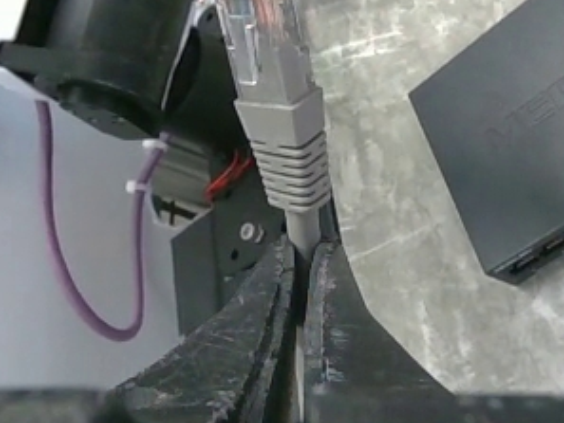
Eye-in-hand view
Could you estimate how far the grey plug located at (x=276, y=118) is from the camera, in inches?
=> 5.1
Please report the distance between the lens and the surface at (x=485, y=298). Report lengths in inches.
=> 12.6
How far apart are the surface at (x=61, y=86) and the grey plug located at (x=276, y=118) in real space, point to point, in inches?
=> 9.8
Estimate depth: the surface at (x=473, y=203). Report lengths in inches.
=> 12.1
